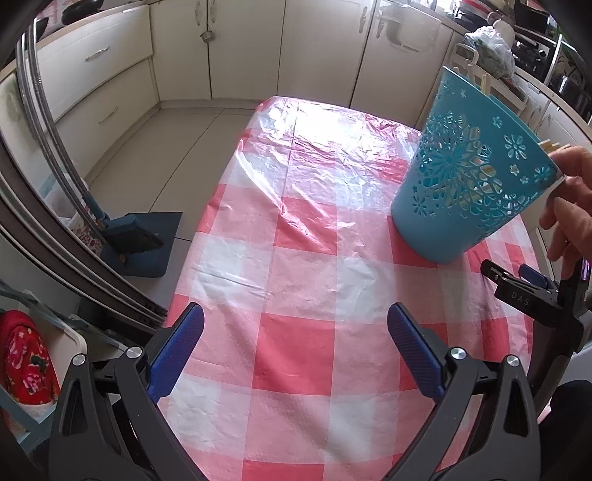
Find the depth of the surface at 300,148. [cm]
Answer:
roughly 27.1 centimetres
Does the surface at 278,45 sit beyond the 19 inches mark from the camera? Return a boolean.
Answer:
true
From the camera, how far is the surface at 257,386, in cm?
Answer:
roughly 13.3 centimetres
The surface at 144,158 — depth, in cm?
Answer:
roughly 86.5 centimetres
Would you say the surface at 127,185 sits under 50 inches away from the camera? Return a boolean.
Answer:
true
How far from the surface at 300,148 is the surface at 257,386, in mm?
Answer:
roughly 259 millimetres
